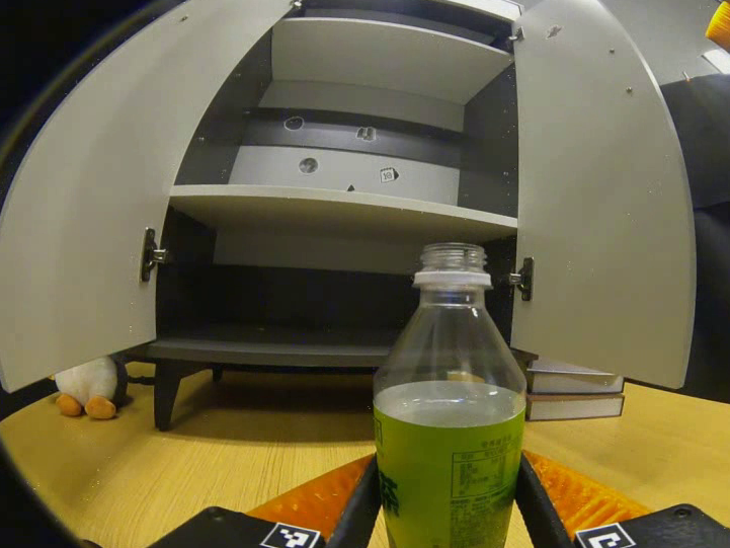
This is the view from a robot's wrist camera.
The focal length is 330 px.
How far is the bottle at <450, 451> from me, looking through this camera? It's about 8.7 cm away.
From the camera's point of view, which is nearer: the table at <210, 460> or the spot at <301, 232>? The nearer one is the table at <210, 460>.
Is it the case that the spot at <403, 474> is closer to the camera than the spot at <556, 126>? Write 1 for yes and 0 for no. 1
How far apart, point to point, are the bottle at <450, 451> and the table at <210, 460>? Just about 32.1 cm.
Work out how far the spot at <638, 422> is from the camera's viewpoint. 30.2 cm.
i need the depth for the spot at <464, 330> Approximately 10.8 cm.
